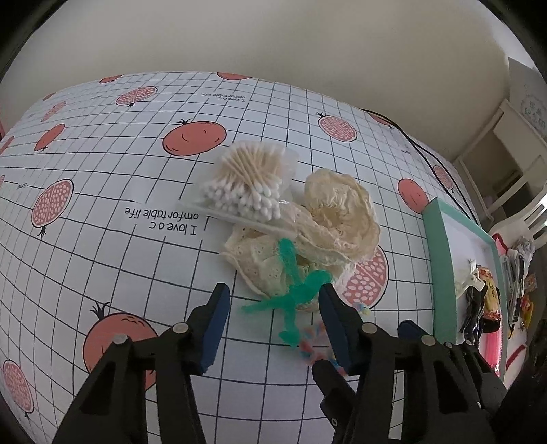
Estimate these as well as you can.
The depth at the tablecloth at (103, 191) is 14.7 cm.
Weighing the spot at (443, 224) against the spot at (358, 229) for camera distance, the nearer is the spot at (358, 229).
The vector from the tablecloth at (103, 191) to the spot at (235, 231) has a length of 13.9 cm.
Relative to the camera, the spot at (235, 231) sits at a depth of 14.6 cm.
From the lens, the spot at (188, 133) is about 20.1 cm away.
The spot at (410, 159) sits 29.0 cm from the camera.
The spot at (407, 310) has a depth from the camera of 16.0 cm.
The camera sees the spot at (162, 216) at a depth of 15.1 cm.
